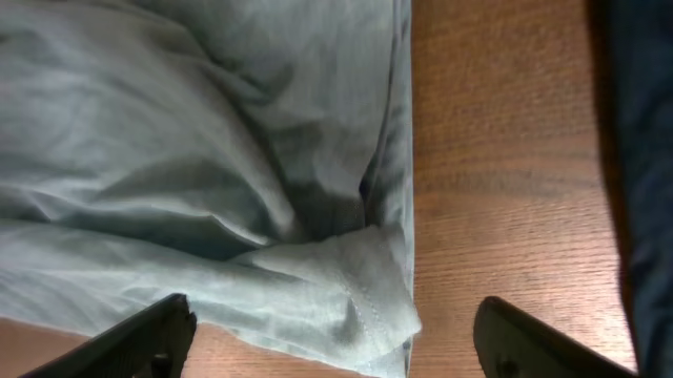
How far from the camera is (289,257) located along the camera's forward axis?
0.139m

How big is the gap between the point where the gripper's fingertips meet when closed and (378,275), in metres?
0.036

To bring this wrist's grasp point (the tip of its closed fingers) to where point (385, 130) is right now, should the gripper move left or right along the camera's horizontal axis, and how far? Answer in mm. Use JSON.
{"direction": "right", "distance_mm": 21}

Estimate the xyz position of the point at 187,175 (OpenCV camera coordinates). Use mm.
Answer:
(-70, -6, 163)

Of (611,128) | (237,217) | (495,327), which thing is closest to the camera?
(495,327)

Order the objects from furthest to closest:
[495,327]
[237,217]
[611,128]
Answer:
[237,217], [611,128], [495,327]

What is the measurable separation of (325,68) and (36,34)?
0.477 ft

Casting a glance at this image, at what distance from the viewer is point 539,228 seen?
0.134 m

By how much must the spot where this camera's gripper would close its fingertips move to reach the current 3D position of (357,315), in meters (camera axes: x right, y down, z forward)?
(0.009, 0.013, 0.034)

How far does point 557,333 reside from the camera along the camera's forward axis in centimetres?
7.0

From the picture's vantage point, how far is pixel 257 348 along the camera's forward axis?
0.608ft

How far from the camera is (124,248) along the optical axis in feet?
0.558

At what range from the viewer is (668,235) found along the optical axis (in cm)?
11.7

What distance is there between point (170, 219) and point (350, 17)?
0.126 metres

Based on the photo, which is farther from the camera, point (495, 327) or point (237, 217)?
point (237, 217)

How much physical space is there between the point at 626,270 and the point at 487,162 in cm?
6.6

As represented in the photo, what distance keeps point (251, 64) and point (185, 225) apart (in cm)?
8.4

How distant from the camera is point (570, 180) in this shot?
127 millimetres

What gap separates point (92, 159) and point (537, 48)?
208 millimetres

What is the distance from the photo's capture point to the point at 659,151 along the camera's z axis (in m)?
0.111

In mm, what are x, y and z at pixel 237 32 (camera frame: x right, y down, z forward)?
(-41, -67, 145)

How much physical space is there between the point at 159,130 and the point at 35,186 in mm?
88

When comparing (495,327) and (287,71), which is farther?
(287,71)

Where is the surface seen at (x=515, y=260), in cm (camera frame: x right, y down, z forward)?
(7.5, 3.0, 13.9)

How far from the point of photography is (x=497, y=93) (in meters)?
0.127

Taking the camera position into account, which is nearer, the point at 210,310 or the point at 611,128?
the point at 611,128

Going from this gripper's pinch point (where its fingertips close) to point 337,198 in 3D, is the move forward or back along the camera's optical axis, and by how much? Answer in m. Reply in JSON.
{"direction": "forward", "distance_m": 0.049}
